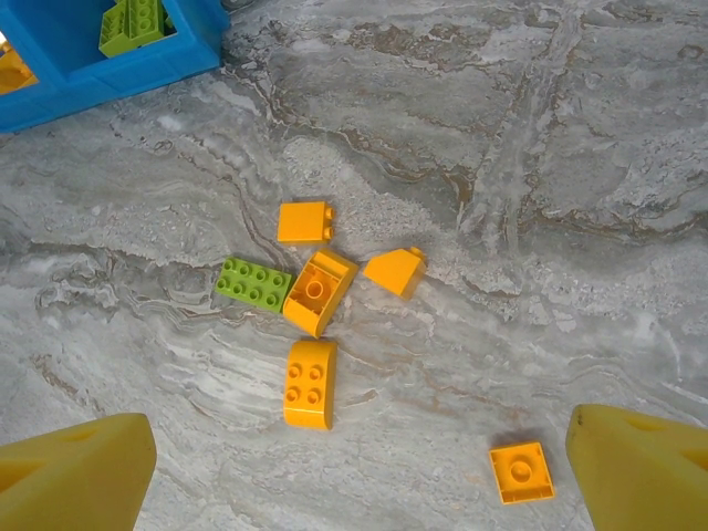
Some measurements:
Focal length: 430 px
What's the depth to the table seen at [553, 166], in centimetres? Answer in JSON.
Answer:
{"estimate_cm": 30.8}
depth from camera for the orange brick seen at [319, 290]
Report lengths in centimetres. Answer in JSON.
Answer:
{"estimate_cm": 32.6}
Check which of the surface at [34, 201] and the orange square seen at [520, 472] is farther from the camera. Answer in JSON.
Answer:
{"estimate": "surface at [34, 201]"}
How far off is the surface at [298, 165] from whoever took this picture, in centimetres? Answer in JSON.
Answer:
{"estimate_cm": 37.0}
Depth estimate for the surface at [425, 242], please. Report lengths in centimetres. Answer in JSON.
Answer:
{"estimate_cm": 32.3}
From the camera, how far is the surface at [238, 58], in centimetres? Answer in JSON.
Answer:
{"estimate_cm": 41.6}
Let me know whether the surface at [459, 290] is farther from the camera than 14 cm. Answer in JSON.
Answer:
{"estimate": true}
